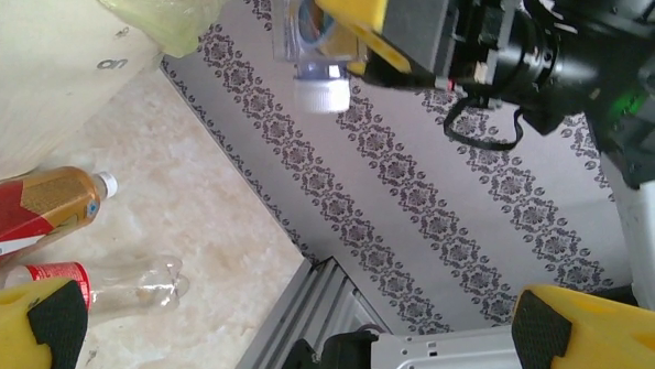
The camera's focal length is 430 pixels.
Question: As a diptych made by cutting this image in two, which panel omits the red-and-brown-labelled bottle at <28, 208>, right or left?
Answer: Right.

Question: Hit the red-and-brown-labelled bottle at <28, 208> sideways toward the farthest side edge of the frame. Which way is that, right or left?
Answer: Right.

